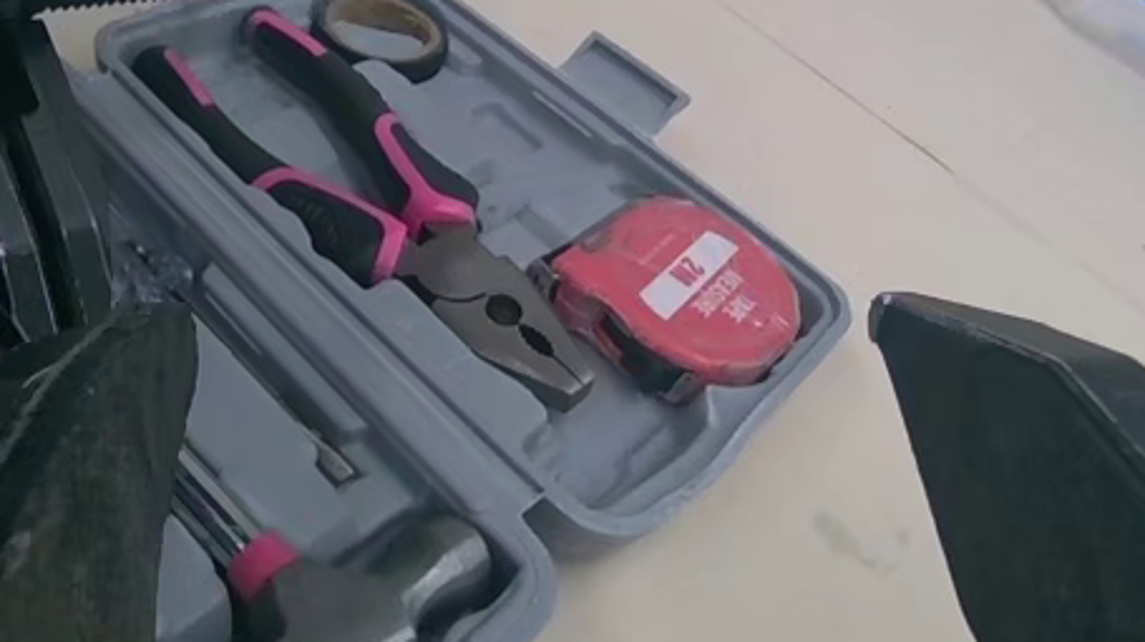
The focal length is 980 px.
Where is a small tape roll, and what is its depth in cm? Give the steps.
Pixel: (373, 21)
Endpoints: (315, 5), (446, 53)
Size in the image = √((446 − 315)² + (53 − 5)²) = 140 px
Real size ≈ 4.5 cm
Distance = focal length × real size ÷ size in the image = 980 × 4.5 ÷ 140 = 31.5 cm
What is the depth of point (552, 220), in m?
0.28
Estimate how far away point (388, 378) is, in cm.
21.7
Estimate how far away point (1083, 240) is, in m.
0.37
